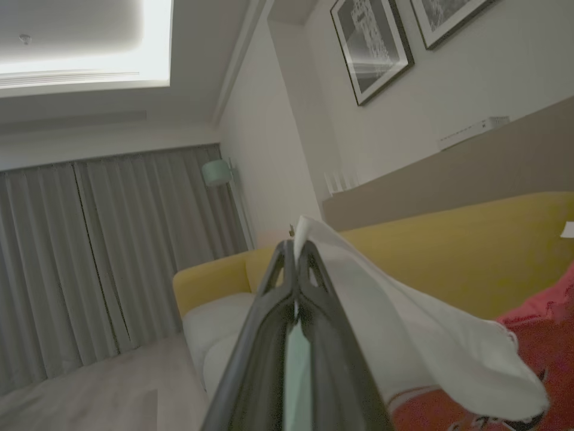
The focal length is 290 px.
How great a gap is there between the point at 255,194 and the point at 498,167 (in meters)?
2.212

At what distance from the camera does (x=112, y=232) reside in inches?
119.21

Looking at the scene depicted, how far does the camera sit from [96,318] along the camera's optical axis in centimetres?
283.6

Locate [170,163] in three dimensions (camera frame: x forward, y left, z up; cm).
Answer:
(338.3, 133.3, 59.6)

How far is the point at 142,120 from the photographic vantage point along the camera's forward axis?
124.42 inches

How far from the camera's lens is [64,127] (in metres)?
2.883

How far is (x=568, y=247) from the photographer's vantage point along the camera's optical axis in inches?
21.08

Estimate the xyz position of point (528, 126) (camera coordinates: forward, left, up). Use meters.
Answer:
(0.764, -0.657, 0.244)

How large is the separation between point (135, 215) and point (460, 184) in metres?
3.094

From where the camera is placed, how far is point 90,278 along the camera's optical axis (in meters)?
2.879

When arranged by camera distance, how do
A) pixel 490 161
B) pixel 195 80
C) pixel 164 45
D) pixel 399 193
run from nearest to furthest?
1. pixel 490 161
2. pixel 399 193
3. pixel 164 45
4. pixel 195 80

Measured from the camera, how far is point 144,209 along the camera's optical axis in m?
3.187

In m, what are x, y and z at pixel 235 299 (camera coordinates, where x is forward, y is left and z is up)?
(2.123, 0.379, -0.617)

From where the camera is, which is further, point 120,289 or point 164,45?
point 120,289

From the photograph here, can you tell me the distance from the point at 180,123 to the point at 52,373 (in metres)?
2.813

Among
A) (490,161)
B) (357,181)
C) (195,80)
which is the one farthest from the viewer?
(195,80)

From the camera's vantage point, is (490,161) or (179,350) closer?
(490,161)

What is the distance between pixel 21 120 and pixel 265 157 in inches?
87.48

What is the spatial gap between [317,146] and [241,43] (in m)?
1.107

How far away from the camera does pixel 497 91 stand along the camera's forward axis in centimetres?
104.8

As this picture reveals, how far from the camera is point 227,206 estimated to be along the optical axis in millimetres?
3549

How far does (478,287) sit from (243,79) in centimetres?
242.4

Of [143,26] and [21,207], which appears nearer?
[143,26]
